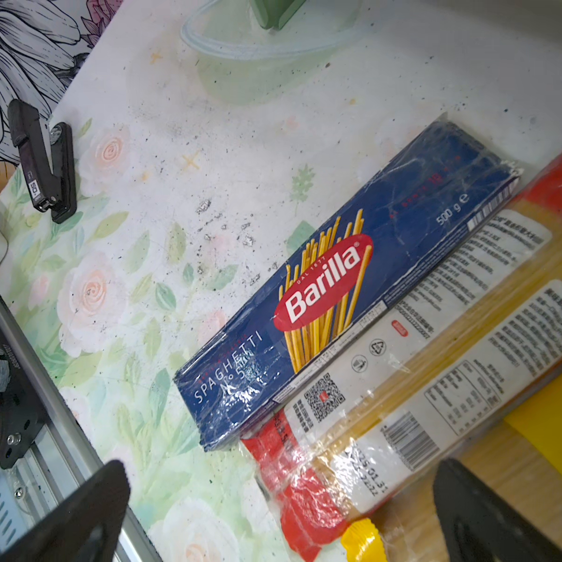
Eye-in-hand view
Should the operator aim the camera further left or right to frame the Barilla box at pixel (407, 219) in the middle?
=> right
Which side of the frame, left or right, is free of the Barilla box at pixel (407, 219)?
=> left
